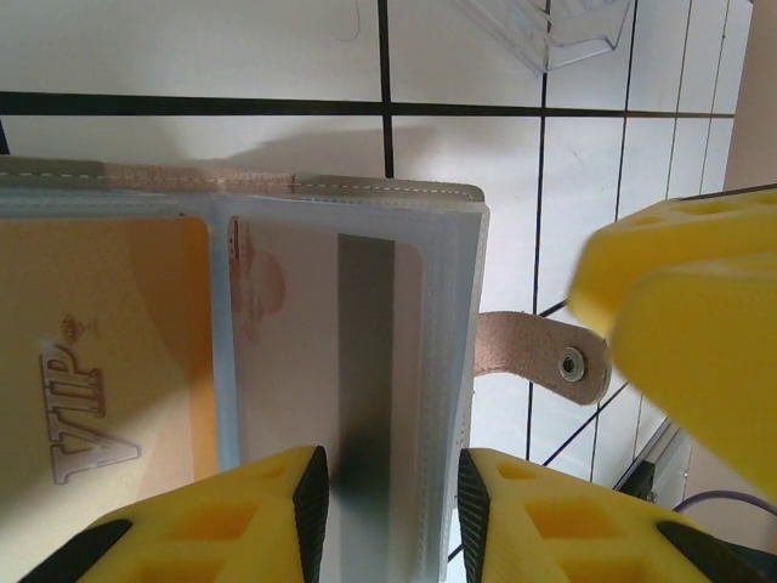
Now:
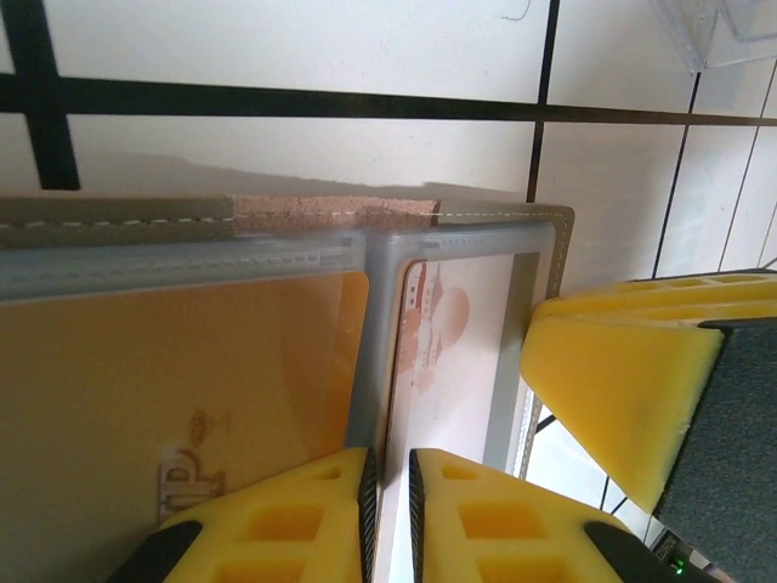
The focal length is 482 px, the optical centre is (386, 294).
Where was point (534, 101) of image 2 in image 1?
[378, 100]
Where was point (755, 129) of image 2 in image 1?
[622, 120]
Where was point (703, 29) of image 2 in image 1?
[538, 39]
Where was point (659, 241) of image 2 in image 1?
[537, 214]
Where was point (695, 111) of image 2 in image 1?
[549, 105]
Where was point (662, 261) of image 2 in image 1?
[543, 233]
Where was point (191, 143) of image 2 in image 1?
[87, 136]
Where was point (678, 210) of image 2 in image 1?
[551, 189]
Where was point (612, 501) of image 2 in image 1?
[537, 454]
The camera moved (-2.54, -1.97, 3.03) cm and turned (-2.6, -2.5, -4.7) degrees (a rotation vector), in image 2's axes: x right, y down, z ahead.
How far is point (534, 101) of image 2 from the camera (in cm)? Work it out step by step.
Same point in image 1: (378, 100)
Lens distortion: small
Without the rotation = (378, 100) rotated by (2.6, 2.5, 4.7) degrees = (416, 75)
Disparity in x = 416 - 534 = -118 px
Pixels from centre = 416 - 386 = 30 px
Depth = (focal length * move right - pixels from centre * move ahead) / disparity = (482 * (-2.54) - 30 * 3.03) / (-118) = (-1224.28 - 90.9) / (-118) = -1315.18 / (-118) = 11.1 cm
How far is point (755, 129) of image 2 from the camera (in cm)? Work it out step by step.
Same point in image 1: (622, 120)
Lens distortion: small
Without the rotation = (622, 120) rotated by (2.6, 2.5, 4.7) degrees = (668, 112)
Disparity in x = 668 - 755 = -87 px
Pixels from centre = 668 - 386 = 282 px
Depth = (focal length * move right - pixels from centre * move ahead) / disparity = (482 * (-2.54) - 282 * 3.03) / (-87) = (-1224.28 - 854.46) / (-87) = -2078.74 / (-87) = 23.9 cm
